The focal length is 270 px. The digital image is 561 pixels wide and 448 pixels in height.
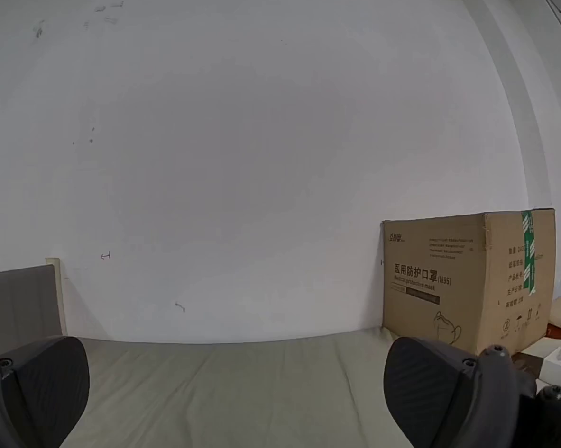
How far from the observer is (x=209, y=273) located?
42.19 inches

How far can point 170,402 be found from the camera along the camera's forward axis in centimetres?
58.6

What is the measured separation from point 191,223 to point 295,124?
0.637 meters

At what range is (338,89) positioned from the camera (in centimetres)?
121.5

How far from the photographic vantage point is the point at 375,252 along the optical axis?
3.990 feet

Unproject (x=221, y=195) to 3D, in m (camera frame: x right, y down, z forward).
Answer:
(-0.244, -0.117, 1.093)

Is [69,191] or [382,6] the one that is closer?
[69,191]

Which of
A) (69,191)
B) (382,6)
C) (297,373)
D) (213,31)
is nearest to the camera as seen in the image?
(297,373)

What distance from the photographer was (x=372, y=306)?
3.949ft

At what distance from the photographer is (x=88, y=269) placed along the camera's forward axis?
970 millimetres

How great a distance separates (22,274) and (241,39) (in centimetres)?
145.4

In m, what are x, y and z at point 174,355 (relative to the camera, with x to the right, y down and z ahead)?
(-0.386, 0.513, 0.898)

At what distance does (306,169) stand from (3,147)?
1.630 meters

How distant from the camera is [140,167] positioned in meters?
1.032

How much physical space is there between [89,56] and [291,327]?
1710mm

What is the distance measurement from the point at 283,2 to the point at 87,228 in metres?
1.588

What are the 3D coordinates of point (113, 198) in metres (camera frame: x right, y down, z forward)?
(-0.717, -0.108, 1.004)

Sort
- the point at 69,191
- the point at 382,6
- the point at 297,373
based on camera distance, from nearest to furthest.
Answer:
the point at 297,373, the point at 69,191, the point at 382,6

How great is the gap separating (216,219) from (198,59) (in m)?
0.790

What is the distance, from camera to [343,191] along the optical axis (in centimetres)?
119.5

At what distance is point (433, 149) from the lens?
51.13 inches

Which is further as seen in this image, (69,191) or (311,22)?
(311,22)

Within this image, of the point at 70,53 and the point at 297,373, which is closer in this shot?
the point at 297,373
